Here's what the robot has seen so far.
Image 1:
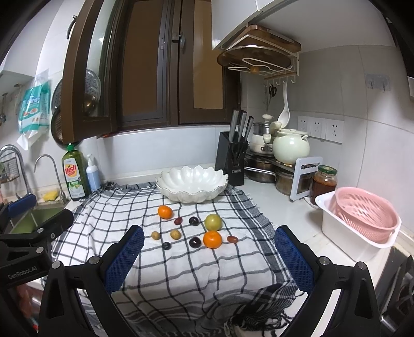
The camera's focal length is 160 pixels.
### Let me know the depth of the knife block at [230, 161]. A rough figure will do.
Estimated at 666 mm.

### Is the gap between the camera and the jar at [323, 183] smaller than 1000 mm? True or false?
true

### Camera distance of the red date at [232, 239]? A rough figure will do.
Roughly 373 mm.

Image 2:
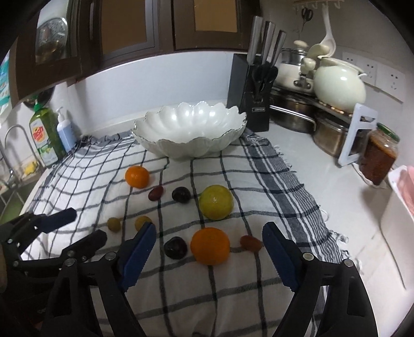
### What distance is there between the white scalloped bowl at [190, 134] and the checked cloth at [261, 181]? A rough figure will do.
Around 245 mm, point to point.

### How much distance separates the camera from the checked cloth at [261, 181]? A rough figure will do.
Maybe 280 mm.

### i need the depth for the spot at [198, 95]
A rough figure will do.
It's about 513 mm away.

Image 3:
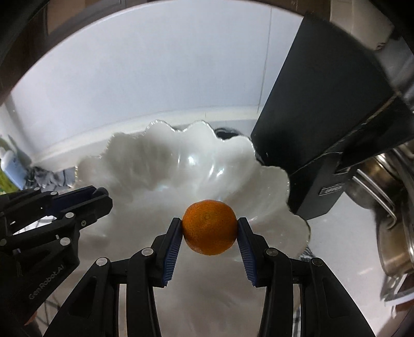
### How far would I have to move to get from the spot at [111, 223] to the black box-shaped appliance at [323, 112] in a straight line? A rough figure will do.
That's roughly 265 mm.

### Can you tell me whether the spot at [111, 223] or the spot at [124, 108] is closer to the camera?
The spot at [111, 223] is the nearer one.

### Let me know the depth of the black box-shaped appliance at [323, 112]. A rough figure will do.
It's about 91 mm away.

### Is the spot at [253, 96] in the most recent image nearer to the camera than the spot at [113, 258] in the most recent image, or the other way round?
The spot at [113, 258] in the most recent image is the nearer one.

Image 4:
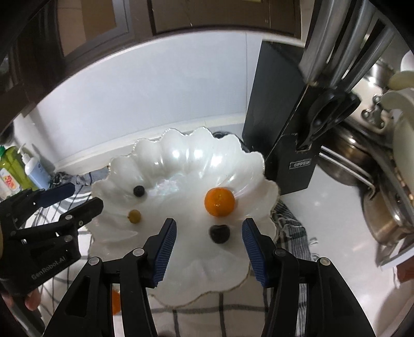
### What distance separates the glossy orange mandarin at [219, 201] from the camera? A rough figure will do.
The depth is 220 mm.

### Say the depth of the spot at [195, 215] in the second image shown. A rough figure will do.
I'd estimate 230 mm.

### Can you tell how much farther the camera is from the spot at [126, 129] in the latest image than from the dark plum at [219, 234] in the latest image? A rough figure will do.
Around 113 mm, I think.

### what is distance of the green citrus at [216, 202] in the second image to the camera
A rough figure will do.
Estimated at 203 mm.

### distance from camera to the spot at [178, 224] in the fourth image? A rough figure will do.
Approximately 237 mm.

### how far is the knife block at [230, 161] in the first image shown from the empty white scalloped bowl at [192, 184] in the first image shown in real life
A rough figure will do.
My estimate is 197 mm.

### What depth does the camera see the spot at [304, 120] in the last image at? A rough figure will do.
145 mm.

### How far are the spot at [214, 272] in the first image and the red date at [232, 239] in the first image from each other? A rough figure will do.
My estimate is 106 mm.

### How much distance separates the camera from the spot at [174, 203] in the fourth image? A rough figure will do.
It's 263 mm away.

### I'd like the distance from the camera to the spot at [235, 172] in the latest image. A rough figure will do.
The depth is 261 mm.

